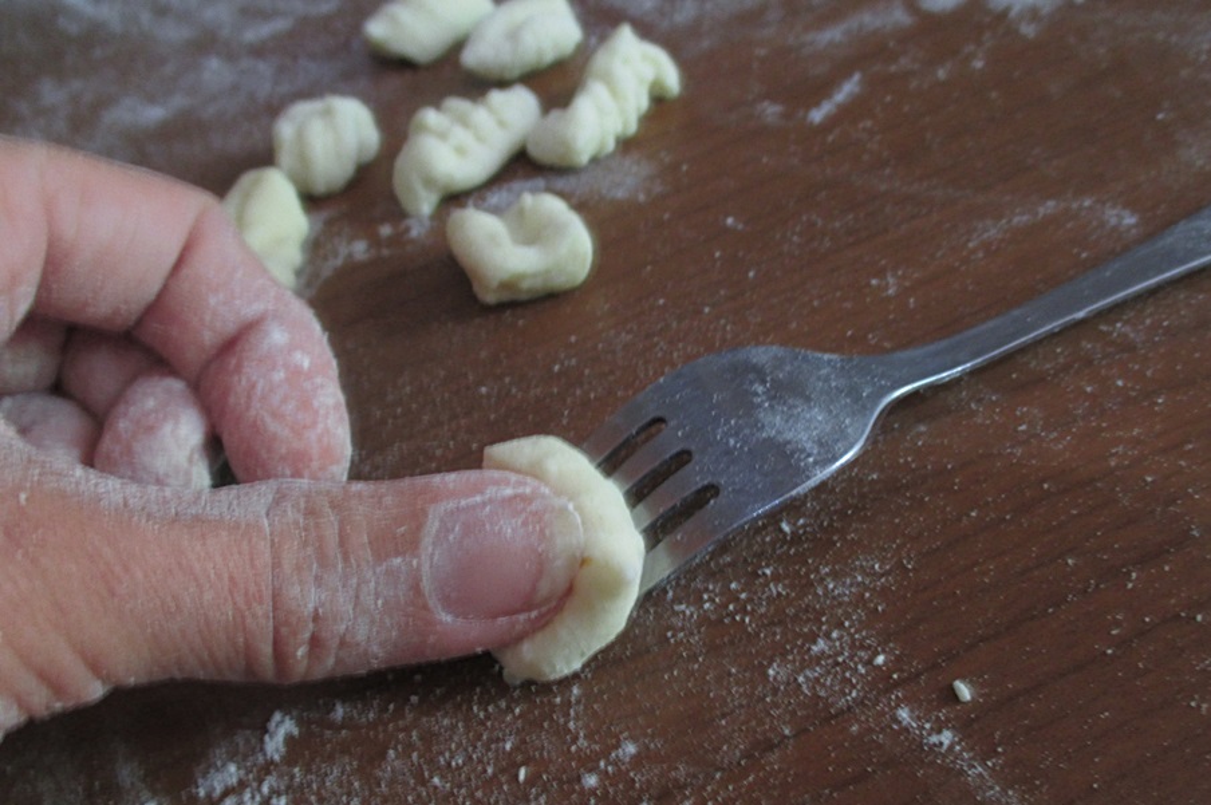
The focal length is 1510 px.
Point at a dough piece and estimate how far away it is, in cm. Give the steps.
Pixel: (596, 568)
Endpoints: (570, 445), (578, 667)
Size in the image = sqrt((578 - 570)^2 + (667 - 445)^2) = 222 px
True size: about 2.5 cm
Depth = focal length * true size / size in the image = 1510 * 2.5 / 222 = 17.0 cm
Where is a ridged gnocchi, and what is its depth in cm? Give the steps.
Pixel: (606, 102)
Endpoints: (540, 164), (662, 48)
Size in the image = sqrt((662 - 540)^2 + (164 - 48)^2) = 168 px
True size: about 2.6 cm
Depth = focal length * true size / size in the image = 1510 * 2.6 / 168 = 23.4 cm
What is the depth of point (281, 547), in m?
0.155
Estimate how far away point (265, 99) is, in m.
0.257
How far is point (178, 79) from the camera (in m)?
0.263
